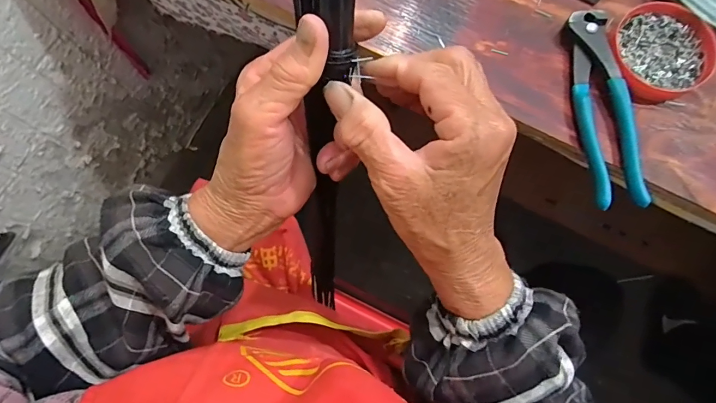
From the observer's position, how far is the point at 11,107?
629 mm

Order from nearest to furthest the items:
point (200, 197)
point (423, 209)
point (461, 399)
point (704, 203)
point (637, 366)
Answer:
point (423, 209), point (461, 399), point (200, 197), point (704, 203), point (637, 366)

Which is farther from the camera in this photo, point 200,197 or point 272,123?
point 200,197

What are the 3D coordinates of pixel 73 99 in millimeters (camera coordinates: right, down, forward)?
(-508, -183, 723)

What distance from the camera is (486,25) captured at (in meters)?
0.36

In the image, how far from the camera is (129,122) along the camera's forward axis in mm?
879

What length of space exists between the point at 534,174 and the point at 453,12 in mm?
804

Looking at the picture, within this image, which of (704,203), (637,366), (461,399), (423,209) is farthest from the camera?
(637,366)

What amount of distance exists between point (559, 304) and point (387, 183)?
5.16 inches

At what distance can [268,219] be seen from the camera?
25.5 cm

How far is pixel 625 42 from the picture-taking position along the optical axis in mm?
351

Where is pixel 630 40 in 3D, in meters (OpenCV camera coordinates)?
(0.231, -0.136, 0.351)

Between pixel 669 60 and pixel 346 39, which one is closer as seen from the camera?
pixel 346 39

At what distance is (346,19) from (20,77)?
665mm

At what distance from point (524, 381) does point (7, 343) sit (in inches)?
11.05

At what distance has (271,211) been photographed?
251mm

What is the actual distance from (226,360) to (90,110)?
2.480ft

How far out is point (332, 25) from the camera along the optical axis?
0.20m

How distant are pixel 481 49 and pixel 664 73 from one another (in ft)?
0.50

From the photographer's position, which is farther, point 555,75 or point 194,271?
point 555,75

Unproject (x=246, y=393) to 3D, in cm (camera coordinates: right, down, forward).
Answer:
(-5.3, 9.0, 19.1)

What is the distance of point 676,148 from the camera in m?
0.33

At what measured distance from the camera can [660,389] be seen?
3.282 feet
